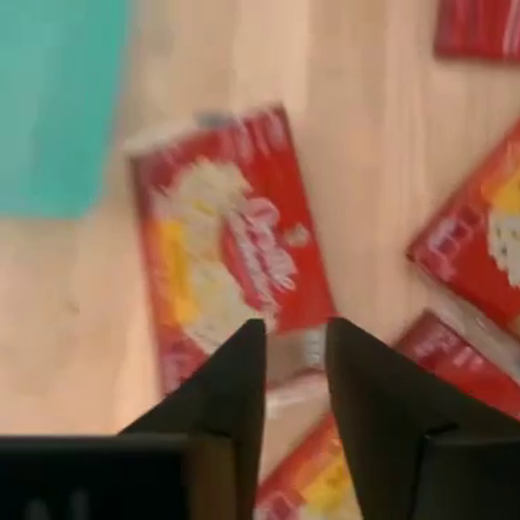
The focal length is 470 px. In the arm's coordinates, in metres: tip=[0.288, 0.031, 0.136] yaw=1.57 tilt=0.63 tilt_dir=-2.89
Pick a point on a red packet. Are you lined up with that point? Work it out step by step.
Red packet: pixel (491, 29)
Where the gripper would land, going straight down: (323, 369)
Offset right in the picture ≈ 0.100 m
Offset up in the picture ≈ 0.180 m
Picture right, in the arm's axes = (cos(yaw), sin(yaw)) = (cos(1.57), sin(1.57)) = (0.001, 1.000)
Picture up, in the arm's axes = (-sin(yaw), cos(yaw)) = (-1.000, 0.001)
Move = offset right · picture right + offset up · picture up = 0.100 · (0.001, 1.000) + 0.180 · (-1.000, 0.001) = (-0.180, 0.100) m
Goal = tip + move = (0.288, 0.031) + (-0.180, 0.100) = (0.108, 0.131) m
Distance to move = √((-0.180)² + 0.100²) = 0.206 m
Lined up (within 0.02 m)? 0.206 ≥ 0.02, so no
